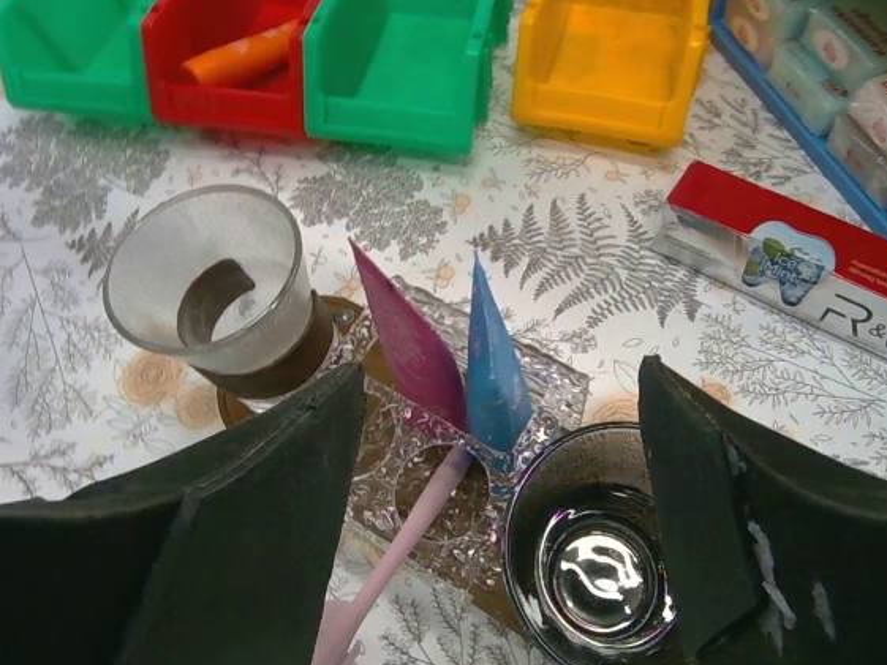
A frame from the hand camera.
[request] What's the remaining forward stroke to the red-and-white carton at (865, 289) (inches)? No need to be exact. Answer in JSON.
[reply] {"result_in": 6}
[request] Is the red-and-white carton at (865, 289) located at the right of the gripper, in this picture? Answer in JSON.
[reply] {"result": true}
